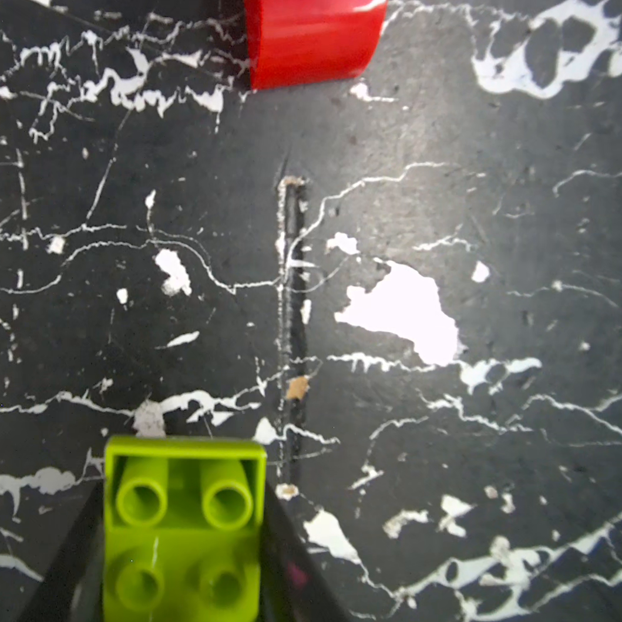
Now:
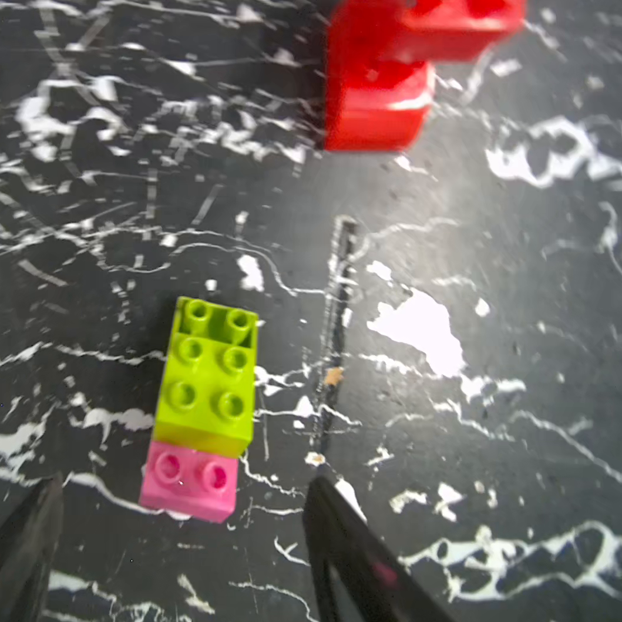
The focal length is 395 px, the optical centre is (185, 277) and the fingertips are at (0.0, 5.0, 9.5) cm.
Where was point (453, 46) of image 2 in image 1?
out of view
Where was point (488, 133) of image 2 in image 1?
[472, 33]
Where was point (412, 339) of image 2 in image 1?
[394, 325]
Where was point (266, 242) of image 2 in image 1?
[189, 228]
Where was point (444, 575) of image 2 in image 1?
[456, 599]
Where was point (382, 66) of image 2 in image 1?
out of view
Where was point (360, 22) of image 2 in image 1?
out of view
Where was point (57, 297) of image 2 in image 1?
out of view
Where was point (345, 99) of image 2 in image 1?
[270, 10]
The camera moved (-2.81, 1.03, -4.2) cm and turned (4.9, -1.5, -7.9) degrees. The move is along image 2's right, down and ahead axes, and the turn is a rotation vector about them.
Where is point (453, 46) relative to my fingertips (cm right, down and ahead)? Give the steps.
Match in image 1: out of view, so can't triangulate
Estimated depth ≈ 11.1 cm
Right of the camera ≈ 7.6 cm
Down from the camera ≈ -6.1 cm
Offset = (right, down, depth) − fingertips = (7.6, -6.1, 11.1) − (0.0, 5.0, 9.5) = (7.6, -11.1, 1.6) cm
Between the fingers? no
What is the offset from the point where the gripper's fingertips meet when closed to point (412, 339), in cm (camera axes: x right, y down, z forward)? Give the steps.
Match in image 1: (394, 325)
Lens distortion: small
Without the rotation = (394, 325) rotated by (-4.9, 1.5, 7.9) degrees = (400, 391)
Parallax in y = 391 − 339 = 52 px
Pixels from centre = 391 − 277 = 114 px
Depth = (focal length × move down − pixels from centre × move ahead) ÷ parallax = (395 × 1.03 − 114 × (-4.2)) ÷ 52 = (406.85 − (-478.8)) ÷ 52 = 885.65 ÷ 52 = 17.0 cm
Right of the camera ≈ 9.8 cm
Down from the camera ≈ 2.5 cm
Offset = (right, down, depth) − fingertips = (9.8, 2.5, 17.0) − (0.0, 5.0, 9.5) = (9.8, -2.5, 7.5) cm
Between the fingers? no
